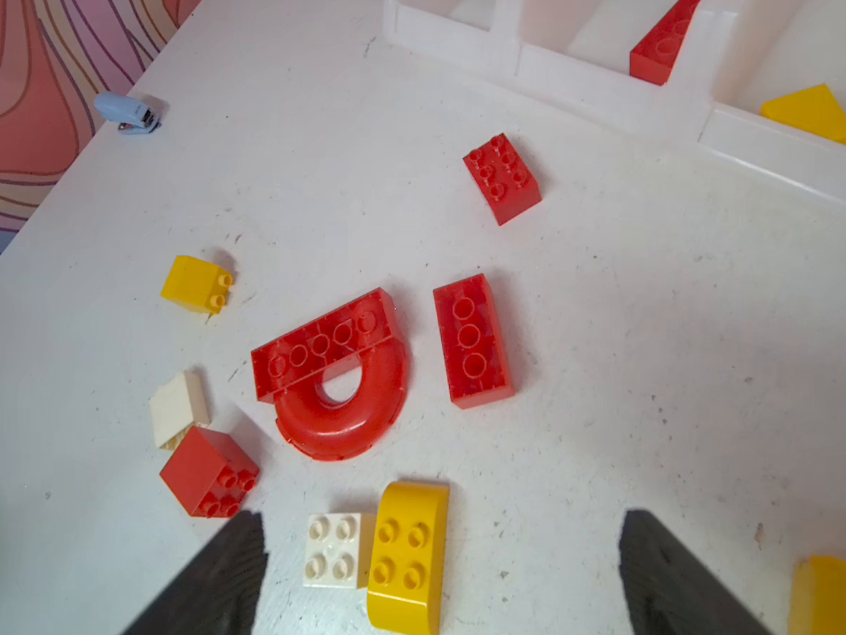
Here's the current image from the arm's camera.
(1) Looking at this frame, how far are the fingertips from the white lego near [341, 530]?
A) 0.73 meters B) 0.18 meters C) 0.37 meters
Solution: B)
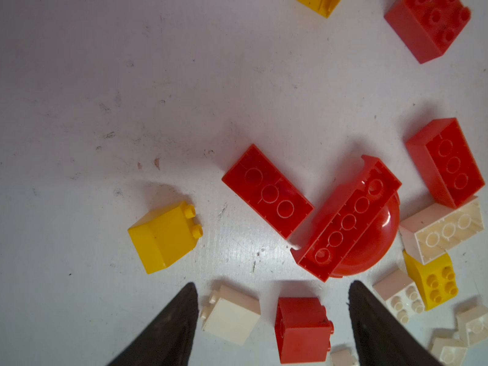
(2) Looking at this frame, how far are the fingertips from the red studded plastic brick near [253, 177]?
A) 0.07 meters B) 0.22 meters C) 0.40 meters D) 0.13 meters
Solution: A)
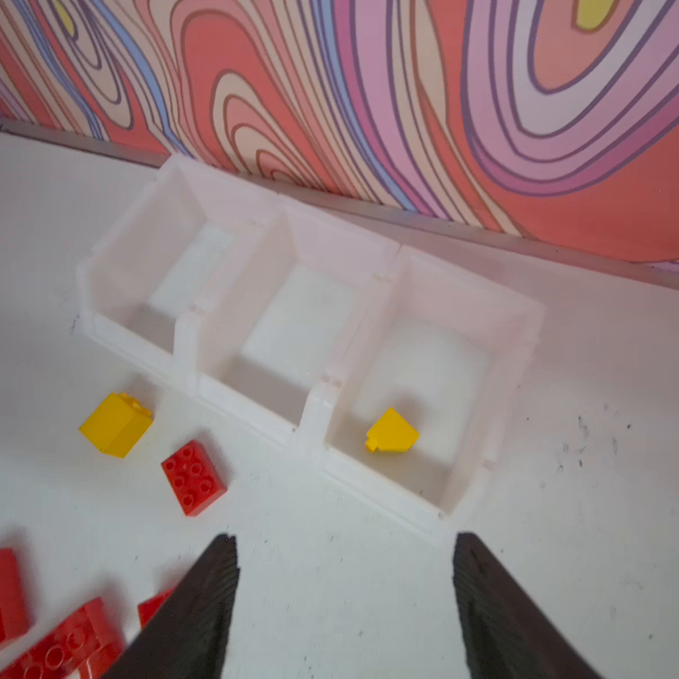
(3) Looking at this frame, how far are the fingertips from the yellow lego near [392, 434]?
A) 0.21 meters B) 0.94 meters C) 0.10 meters D) 0.45 meters
Solution: A)
